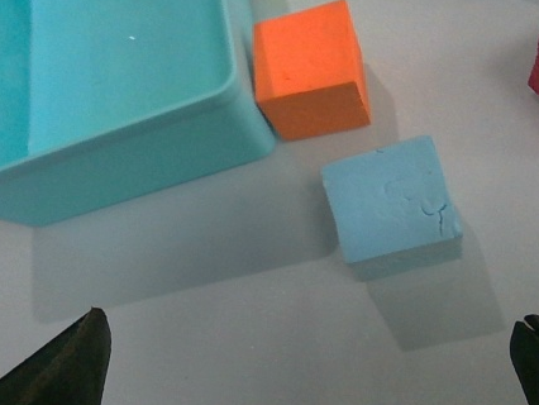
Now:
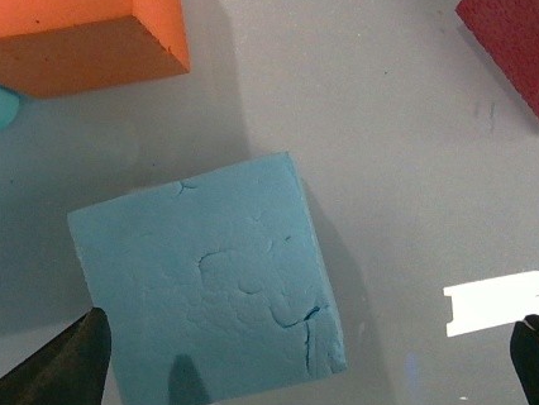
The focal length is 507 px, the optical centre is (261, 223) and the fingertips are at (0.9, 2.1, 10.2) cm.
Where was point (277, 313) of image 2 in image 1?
[424, 208]
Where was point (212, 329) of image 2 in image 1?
[390, 217]
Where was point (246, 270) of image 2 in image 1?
[408, 188]
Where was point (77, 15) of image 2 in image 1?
[328, 83]
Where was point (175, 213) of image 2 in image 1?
[372, 163]
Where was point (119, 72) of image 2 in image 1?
[335, 122]
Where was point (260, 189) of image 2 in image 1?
[415, 151]
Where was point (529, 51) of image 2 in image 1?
out of view
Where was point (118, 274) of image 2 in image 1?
[344, 192]
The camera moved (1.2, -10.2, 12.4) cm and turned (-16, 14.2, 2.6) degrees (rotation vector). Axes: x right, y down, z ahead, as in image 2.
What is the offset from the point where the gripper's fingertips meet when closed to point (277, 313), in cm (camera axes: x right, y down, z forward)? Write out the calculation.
In image 1: (424, 208)
Lens distortion: small
Without the rotation = (424, 208) rotated by (16, -14.2, -2.6) degrees = (293, 60)
Shift in y = 60 − 313 = -253 px
Pixels from centre = 60 − 223 = -163 px
Depth = (focal length × move down − pixels from centre × move ahead) ÷ shift = (507 × (-10.2) − (-163) × 12.4) ÷ (-253) = (-5171.4 − (-2021.2)) ÷ (-253) = -3150.2 ÷ (-253) = 12.5 cm
Right of the camera = (x − centre x) × depth ÷ focal length = (277 − 261) × 12.5 ÷ 507 = 0.4 cm
Down from the camera = (y − centre y) × depth ÷ focal length = (313 − 223) × 12.5 ÷ 507 = 2.2 cm
Offset = (right, down, depth) − fingertips = (0.4, 2.2, 12.5) − (0.9, 2.1, 10.2) = (-0.5, 0.1, 2.3) cm
If I closed now, would that point be between the fingertips? no
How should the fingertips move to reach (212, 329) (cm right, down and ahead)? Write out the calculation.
In image 1: (390, 217)
Lens distortion: small
Without the rotation = (390, 217) rotated by (16, -14.2, -2.6) degrees = (260, 70)
Shift in y = 70 − 329 = -259 px
Pixels from centre = 70 − 223 = -153 px
Depth = (focal length × move down − pixels from centre × move ahead) ÷ shift = (507 × (-10.2) − (-153) × 12.4) ÷ (-259) = (-5171.4 − (-1897.2)) ÷ (-259) = -3274.2 ÷ (-259) = 12.6 cm
Right of the camera = (x − centre x) × depth ÷ focal length = (212 − 261) × 12.6 ÷ 507 = -1.2 cm
Down from the camera = (y − centre y) × depth ÷ focal length = (329 − 223) × 12.6 ÷ 507 = 2.6 cm
Offset = (right, down, depth) − fingertips = (-1.2, 2.6, 12.6) − (0.9, 2.1, 10.2) = (-2.1, 0.5, 2.4) cm
If I closed now, would that point be between the fingertips? no
